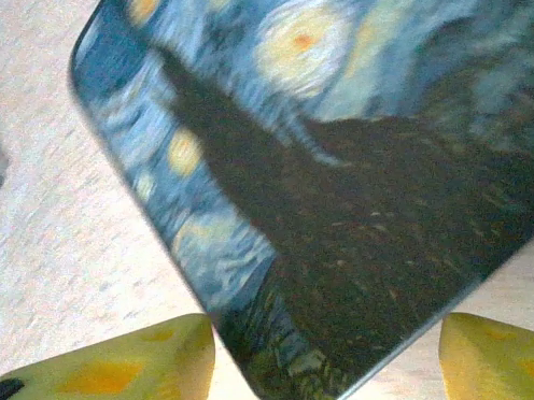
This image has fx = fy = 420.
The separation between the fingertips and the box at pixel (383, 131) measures 5 centimeters.
